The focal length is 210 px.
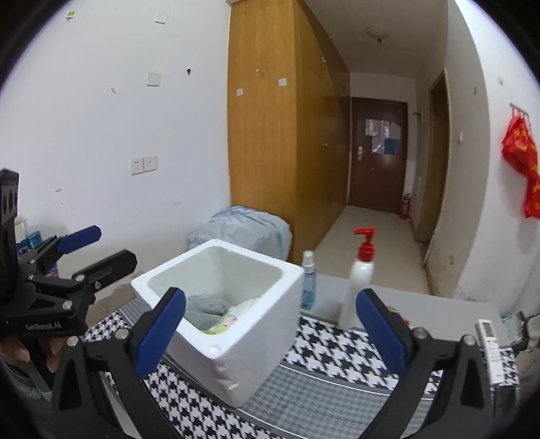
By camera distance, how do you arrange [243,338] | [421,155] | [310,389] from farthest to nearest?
[421,155], [310,389], [243,338]

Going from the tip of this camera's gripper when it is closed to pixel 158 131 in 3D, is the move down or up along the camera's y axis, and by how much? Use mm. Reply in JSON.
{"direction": "up", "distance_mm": 614}

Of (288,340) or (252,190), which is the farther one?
(252,190)

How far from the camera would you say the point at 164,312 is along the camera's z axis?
3.23 inches

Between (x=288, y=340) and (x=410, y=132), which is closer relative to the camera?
(x=288, y=340)

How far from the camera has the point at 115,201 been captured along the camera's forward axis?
34.27 inches

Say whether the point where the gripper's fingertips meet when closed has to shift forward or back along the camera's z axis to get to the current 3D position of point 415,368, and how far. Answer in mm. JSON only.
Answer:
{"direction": "back", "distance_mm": 84}

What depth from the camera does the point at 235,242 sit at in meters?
1.233

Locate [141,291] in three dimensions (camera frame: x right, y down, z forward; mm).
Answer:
(-162, 78, 217)

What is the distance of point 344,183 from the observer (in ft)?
10.400

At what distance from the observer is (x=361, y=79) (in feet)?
8.782

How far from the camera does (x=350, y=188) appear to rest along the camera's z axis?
3.560 metres

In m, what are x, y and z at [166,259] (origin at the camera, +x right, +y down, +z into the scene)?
(-0.689, 0.200, 1.249)

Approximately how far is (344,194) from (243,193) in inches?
86.72

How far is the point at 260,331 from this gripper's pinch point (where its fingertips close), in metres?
0.100

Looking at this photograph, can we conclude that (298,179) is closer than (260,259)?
No

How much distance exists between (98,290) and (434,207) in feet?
9.479

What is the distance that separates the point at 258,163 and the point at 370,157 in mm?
2614

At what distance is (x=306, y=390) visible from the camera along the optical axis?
239 mm

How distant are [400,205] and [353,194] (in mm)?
922

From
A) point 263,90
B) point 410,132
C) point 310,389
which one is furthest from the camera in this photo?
point 410,132

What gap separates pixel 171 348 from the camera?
22.9 cm

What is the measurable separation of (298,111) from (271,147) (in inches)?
12.81

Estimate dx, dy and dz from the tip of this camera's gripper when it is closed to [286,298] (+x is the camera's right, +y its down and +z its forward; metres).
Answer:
(0.019, 0.047, 0.111)

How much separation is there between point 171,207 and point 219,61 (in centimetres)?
119.3

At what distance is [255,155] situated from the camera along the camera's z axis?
1.468 m

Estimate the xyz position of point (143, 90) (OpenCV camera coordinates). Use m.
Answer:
(-0.716, -0.791, 0.808)
